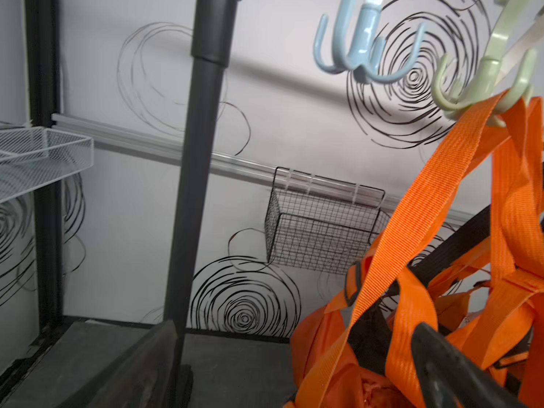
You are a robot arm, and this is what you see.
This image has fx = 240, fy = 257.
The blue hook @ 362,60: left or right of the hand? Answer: right
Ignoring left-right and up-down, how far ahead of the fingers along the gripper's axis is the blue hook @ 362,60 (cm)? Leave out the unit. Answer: 13.8
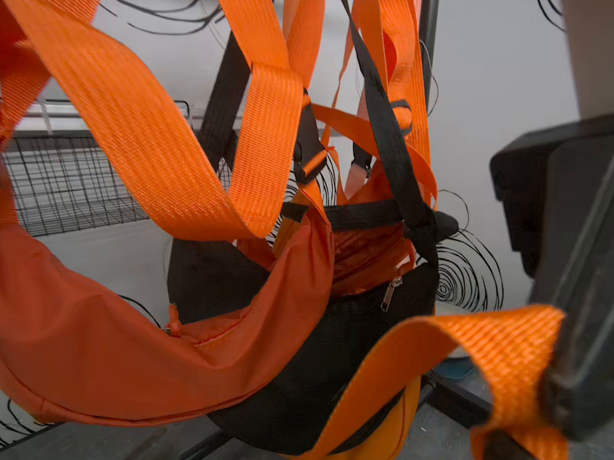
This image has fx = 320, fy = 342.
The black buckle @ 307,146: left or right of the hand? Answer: left
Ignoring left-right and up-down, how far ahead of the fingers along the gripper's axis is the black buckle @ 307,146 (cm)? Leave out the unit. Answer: 21.9
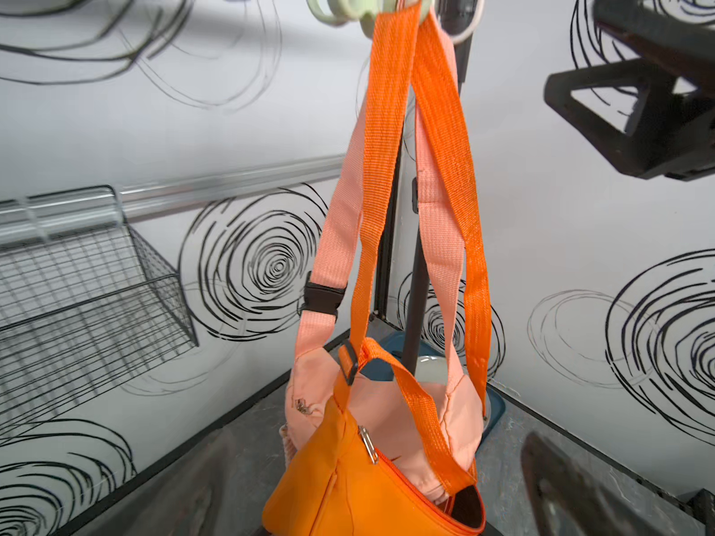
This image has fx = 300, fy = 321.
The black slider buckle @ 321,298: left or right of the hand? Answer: left
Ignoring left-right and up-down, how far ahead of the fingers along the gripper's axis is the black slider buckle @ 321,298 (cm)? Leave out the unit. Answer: 20.3
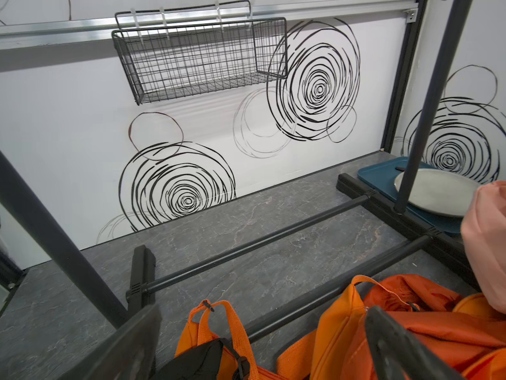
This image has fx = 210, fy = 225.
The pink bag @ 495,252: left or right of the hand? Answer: right
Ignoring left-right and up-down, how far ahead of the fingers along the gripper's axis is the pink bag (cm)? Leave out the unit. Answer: 12.4
